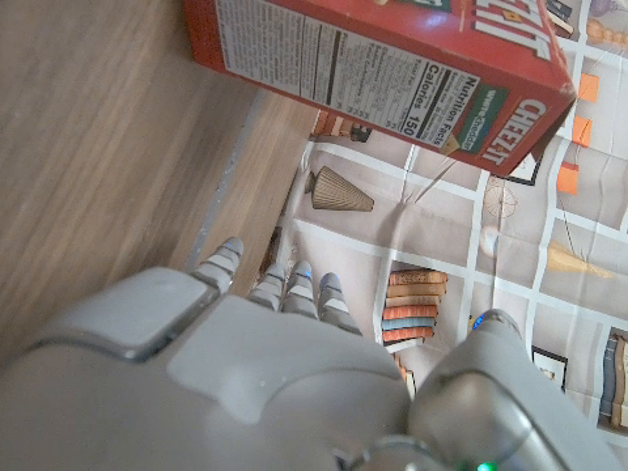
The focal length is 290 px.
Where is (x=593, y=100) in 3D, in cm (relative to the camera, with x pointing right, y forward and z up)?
(58.3, 57.7, 26.0)

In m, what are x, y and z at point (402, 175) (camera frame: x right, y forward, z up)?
(0.175, 0.563, 0.107)

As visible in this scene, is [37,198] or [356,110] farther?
[356,110]

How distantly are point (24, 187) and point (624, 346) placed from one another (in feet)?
2.77

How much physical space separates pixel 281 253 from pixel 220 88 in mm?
334

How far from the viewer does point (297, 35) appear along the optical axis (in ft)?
0.46

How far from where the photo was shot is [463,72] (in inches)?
5.04

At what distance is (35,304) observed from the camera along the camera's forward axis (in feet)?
0.42

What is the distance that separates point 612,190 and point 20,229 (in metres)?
0.84

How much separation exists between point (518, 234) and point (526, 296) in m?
0.11

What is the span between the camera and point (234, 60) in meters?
0.16

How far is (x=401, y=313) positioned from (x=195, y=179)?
43.5cm

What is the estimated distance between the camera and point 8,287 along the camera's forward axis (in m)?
0.12

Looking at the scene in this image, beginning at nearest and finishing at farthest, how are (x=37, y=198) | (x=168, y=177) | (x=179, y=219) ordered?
(x=37, y=198) → (x=168, y=177) → (x=179, y=219)

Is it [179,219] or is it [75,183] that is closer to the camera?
[75,183]

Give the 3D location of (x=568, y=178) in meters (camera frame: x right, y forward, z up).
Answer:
(0.516, 0.559, 0.106)

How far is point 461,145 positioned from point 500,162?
0.076 feet

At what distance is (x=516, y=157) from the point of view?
0.15m

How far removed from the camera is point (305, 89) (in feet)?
0.53

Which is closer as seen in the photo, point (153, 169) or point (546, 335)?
point (153, 169)

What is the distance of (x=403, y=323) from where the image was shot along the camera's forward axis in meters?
0.53

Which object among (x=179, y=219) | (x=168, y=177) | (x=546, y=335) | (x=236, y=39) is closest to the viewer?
(x=236, y=39)

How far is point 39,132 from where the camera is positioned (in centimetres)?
11.0
